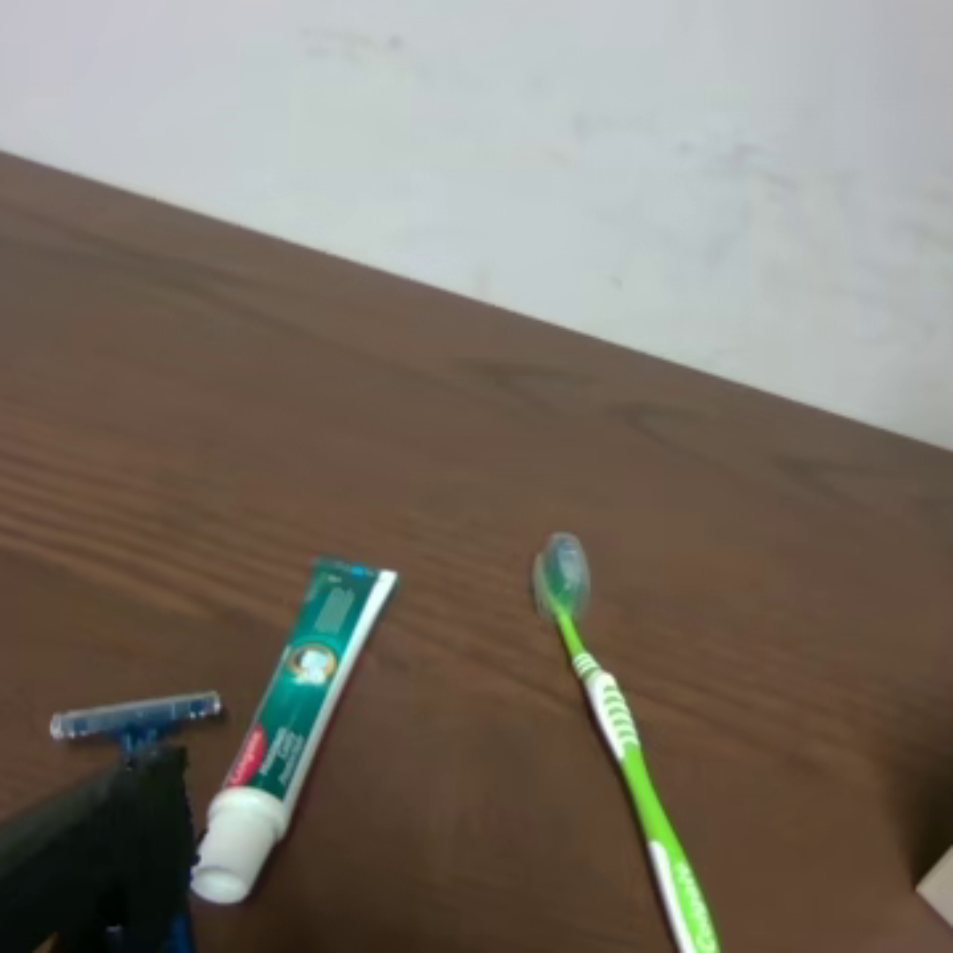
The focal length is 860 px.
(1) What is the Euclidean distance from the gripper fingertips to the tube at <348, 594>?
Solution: The straight-line distance between the gripper tips and the tube at <348, 594> is 247 mm.
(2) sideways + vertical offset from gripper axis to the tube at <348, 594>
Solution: To line the gripper up with the tube at <348, 594> in its own frame, it should move 90 mm to the left and 110 mm down.
